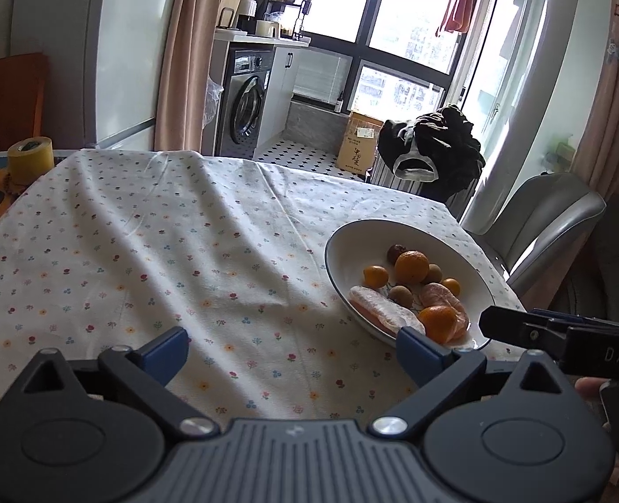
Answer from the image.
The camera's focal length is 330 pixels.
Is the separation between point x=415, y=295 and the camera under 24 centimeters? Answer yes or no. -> no
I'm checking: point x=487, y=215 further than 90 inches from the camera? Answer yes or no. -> no
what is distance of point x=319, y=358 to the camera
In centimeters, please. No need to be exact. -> The camera is 27 centimeters from point x=319, y=358.
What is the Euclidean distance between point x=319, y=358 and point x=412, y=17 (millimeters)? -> 2816 millimeters or so.
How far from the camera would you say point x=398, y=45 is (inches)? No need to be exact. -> I'd say 89 inches.
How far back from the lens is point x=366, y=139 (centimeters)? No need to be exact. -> It's roughly 237 centimeters from the lens.
